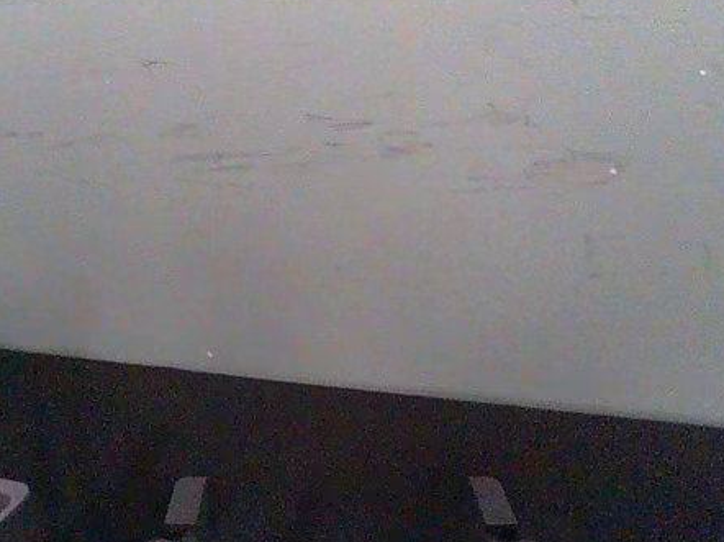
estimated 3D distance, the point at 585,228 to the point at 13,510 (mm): 331
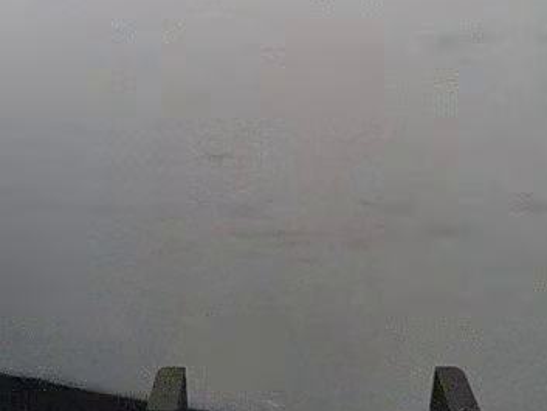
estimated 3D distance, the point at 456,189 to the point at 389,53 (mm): 96
